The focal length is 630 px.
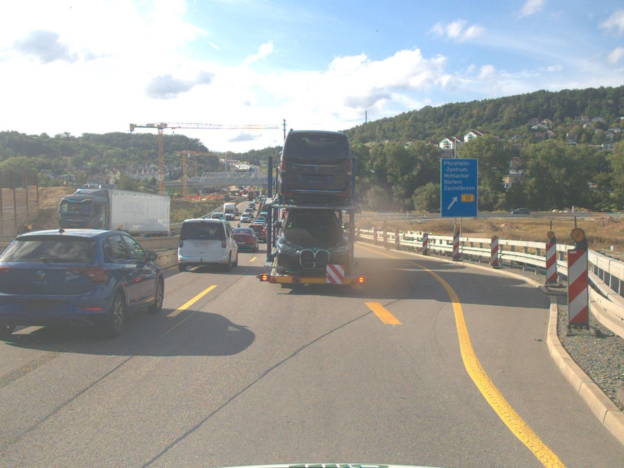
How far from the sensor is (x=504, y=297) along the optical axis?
1469 cm

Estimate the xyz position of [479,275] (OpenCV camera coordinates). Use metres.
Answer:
(5.59, 1.34, 21.08)

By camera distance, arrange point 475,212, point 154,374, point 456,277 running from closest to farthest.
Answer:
1. point 154,374
2. point 456,277
3. point 475,212

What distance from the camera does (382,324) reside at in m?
10.3

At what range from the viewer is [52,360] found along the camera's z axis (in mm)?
7346

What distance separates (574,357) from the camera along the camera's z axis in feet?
23.7

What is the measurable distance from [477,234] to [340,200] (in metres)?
15.0

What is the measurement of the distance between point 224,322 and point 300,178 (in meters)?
6.02

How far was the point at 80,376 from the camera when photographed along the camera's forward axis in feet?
21.0

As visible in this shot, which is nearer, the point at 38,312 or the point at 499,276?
the point at 38,312

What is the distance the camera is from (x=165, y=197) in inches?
2278

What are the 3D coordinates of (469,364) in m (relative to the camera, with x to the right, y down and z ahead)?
(1.81, 1.43, 7.27)

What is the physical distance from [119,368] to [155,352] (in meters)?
0.80

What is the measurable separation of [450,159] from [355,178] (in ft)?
64.4

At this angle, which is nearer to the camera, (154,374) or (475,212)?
(154,374)

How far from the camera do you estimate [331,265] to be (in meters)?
14.6

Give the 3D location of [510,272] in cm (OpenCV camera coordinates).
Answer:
(700, 129, 2230)

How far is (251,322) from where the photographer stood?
10.1 metres

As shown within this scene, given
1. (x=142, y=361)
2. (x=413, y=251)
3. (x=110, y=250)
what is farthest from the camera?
(x=413, y=251)

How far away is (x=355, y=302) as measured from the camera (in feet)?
43.4

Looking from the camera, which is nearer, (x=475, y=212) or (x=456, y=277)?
(x=456, y=277)

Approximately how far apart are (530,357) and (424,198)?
26.8 metres

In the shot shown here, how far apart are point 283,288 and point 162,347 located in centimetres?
807
